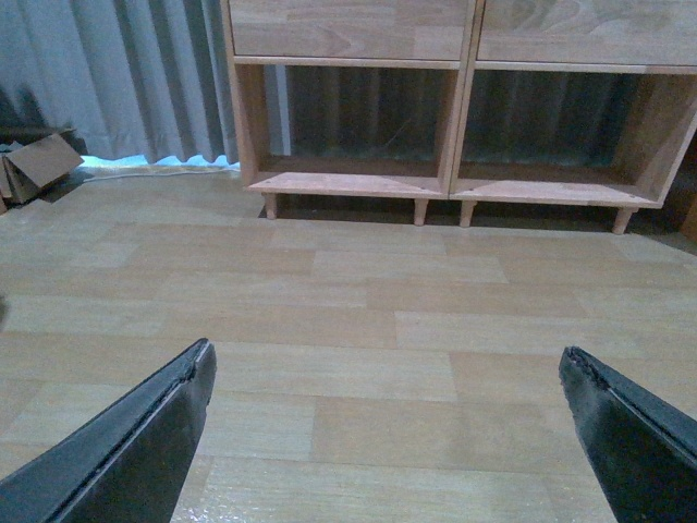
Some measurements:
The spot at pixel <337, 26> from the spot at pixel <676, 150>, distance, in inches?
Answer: Approx. 39.3 inches
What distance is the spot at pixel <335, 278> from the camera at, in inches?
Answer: Approx. 41.5 inches
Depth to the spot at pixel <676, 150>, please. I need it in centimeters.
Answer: Approx. 120.8 centimeters
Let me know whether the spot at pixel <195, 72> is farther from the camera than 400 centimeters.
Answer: No
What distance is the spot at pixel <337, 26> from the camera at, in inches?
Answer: Approx. 40.4 inches
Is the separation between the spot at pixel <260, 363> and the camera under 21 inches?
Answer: No
